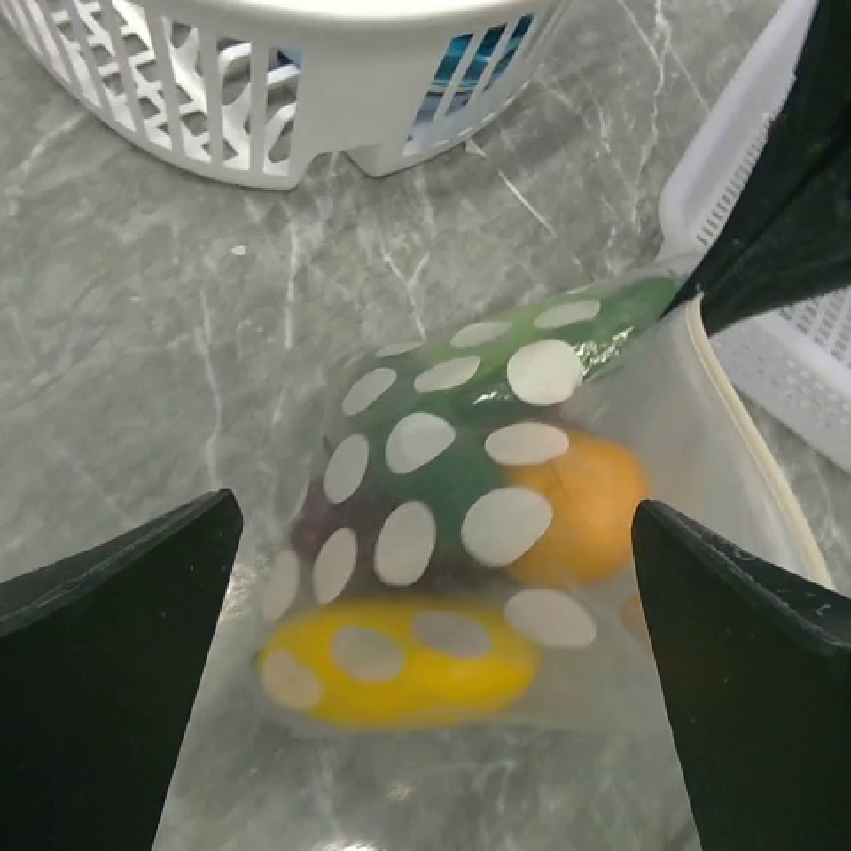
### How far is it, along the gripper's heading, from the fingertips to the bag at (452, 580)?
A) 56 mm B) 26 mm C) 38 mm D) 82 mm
C

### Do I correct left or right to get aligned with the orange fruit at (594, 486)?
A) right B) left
A

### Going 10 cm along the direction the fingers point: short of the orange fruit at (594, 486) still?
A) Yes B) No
B

